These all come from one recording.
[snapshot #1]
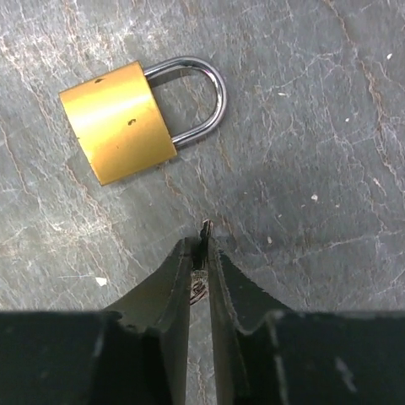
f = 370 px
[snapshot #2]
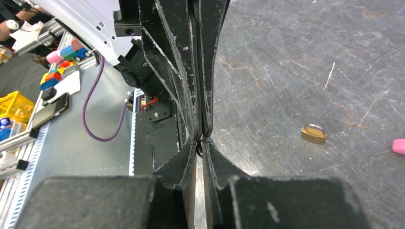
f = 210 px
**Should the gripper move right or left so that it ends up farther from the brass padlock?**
left

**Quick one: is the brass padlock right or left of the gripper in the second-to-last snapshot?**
left

